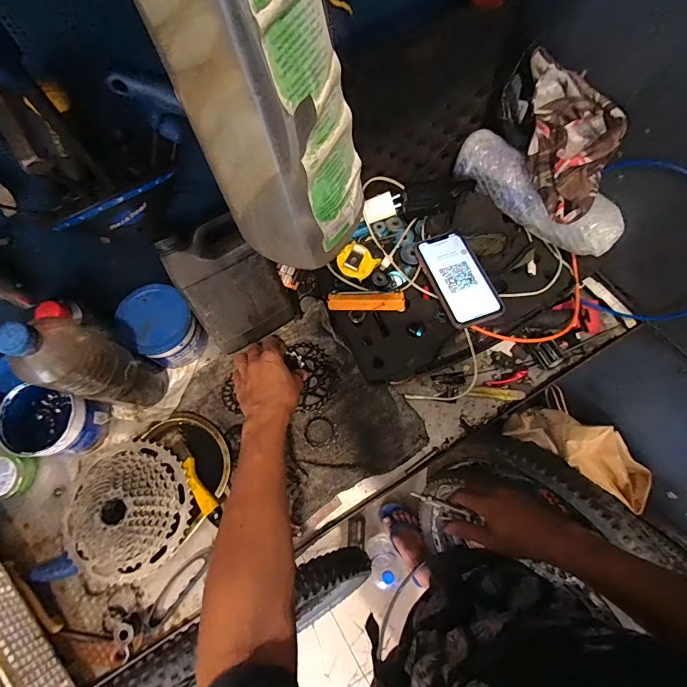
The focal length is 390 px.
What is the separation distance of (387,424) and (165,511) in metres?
0.326

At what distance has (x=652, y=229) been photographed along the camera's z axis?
0.516m

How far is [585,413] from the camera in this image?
0.853m

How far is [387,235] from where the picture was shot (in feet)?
2.055

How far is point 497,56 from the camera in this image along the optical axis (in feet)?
1.665

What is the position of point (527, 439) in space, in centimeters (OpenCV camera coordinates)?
(47.9, 24.9, 102.2)

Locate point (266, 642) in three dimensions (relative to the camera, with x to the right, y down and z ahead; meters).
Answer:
(-0.060, 0.231, 0.303)

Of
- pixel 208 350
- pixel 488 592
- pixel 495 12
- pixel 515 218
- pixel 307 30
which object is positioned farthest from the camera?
pixel 208 350

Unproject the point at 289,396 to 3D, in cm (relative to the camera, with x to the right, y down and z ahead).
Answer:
(-6.8, 6.7, 49.5)

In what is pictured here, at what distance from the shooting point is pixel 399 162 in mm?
601

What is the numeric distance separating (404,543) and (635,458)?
71.4cm

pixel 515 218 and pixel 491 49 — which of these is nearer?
pixel 491 49

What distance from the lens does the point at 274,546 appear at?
355mm

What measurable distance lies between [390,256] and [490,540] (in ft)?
1.379

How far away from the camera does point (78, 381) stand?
439mm

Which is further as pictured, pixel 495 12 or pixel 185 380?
pixel 185 380

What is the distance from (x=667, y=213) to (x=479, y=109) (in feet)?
0.931

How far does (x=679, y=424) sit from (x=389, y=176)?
2.068 feet

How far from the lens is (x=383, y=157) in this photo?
1.906 ft

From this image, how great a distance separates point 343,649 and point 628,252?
131.3 centimetres

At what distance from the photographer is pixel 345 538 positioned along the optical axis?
4.129 feet

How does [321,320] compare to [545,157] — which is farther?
[321,320]

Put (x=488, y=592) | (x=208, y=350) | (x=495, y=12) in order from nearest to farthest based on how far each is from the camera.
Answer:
(x=495, y=12), (x=488, y=592), (x=208, y=350)
